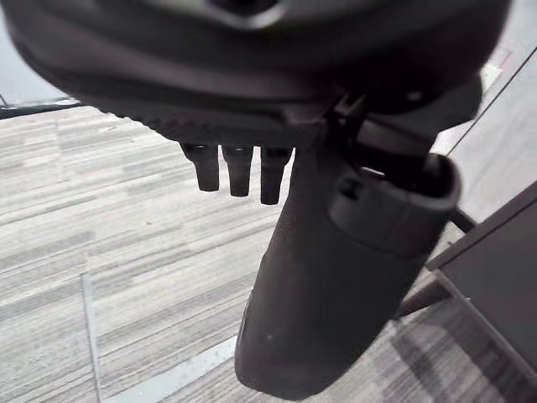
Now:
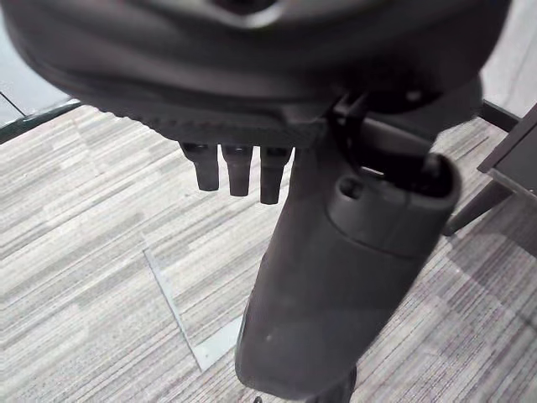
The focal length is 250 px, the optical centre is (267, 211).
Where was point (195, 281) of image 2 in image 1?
moved
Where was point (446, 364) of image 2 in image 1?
out of view
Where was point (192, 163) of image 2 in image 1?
moved
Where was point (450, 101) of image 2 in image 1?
on the gripper
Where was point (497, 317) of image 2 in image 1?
out of view
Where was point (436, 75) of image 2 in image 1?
on the gripper
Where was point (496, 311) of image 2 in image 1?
out of view
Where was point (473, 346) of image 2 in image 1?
out of view
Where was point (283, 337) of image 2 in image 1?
on the gripper
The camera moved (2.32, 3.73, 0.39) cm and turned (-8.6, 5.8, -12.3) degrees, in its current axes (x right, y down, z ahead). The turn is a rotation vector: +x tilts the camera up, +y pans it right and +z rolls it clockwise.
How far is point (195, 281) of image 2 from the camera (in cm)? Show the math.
Match in image 1: it moved, so can't triangulate
Depth by eye ≈ 8.1 cm
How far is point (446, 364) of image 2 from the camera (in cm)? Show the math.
Match in image 1: out of view, so can't triangulate
Depth by eye ≈ 53.7 cm
